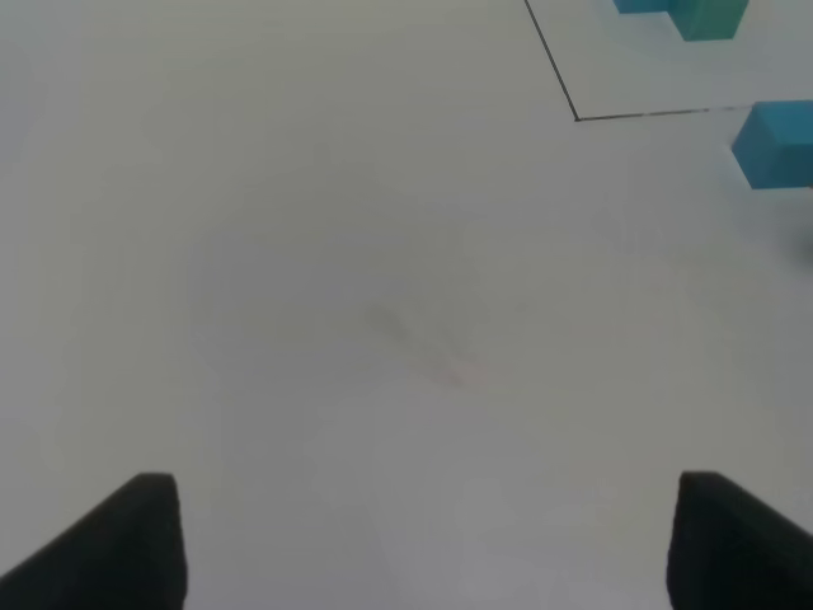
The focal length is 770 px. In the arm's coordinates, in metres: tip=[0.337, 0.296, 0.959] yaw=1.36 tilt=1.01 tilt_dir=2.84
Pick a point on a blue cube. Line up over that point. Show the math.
Blue cube: at (778, 144)
Going straight down, the gripper lands: below the picture
Offset right in the picture ≈ 0.255 m
Offset up in the picture ≈ 0.313 m
Picture right, in the arm's axes = (cos(yaw), sin(yaw)) = (cos(1.36), sin(1.36)) = (0.209, 0.978)
Picture up, in the arm's axes = (-sin(yaw), cos(yaw)) = (-0.978, 0.209)
Move = offset right × picture right + offset up × picture up = 0.255 × (0.209, 0.978) + 0.313 × (-0.978, 0.209) = (-0.253, 0.315) m
New position = tip + move = (0.337, 0.296) + (-0.253, 0.315) = (0.084, 0.611) m
Distance to move = √((-0.253)² + 0.315²) = 0.404 m
Lined up already (within 0.02 m)? 0.404 ≥ 0.02, so no
